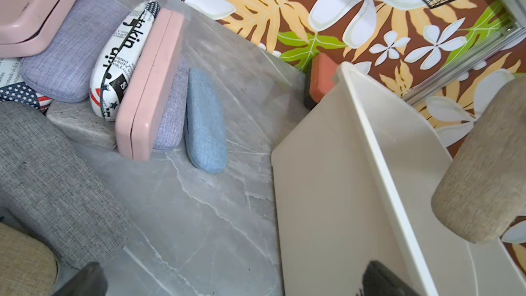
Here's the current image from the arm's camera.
From the end effector fingertips to the pink case at column 6, row 23 it is 25.4 cm.
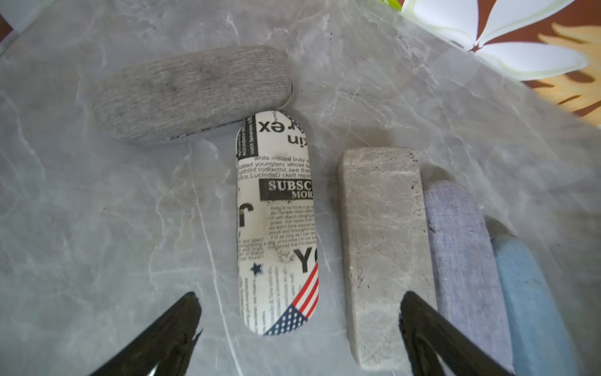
From the end effector fingertips to the grey case at column 182, row 96 it is 16.4 cm.
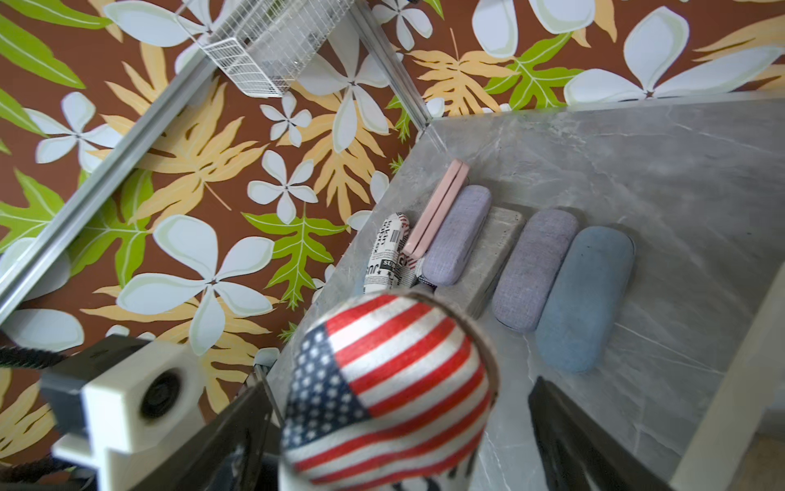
From the end effector fingertips to the pink case at column 454, row 181 it is 37.5 cm.
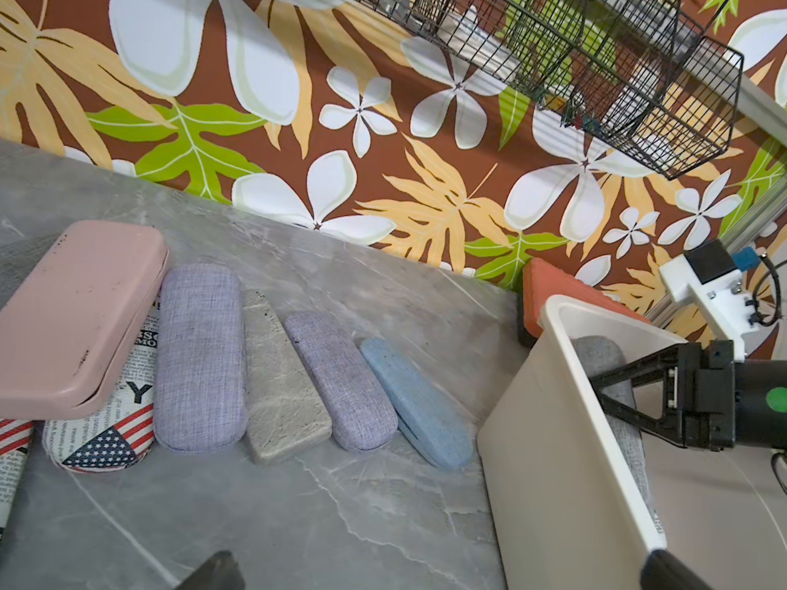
From the end effector fingertips to the storage box at column 43, row 363 it is 28.7 cm.
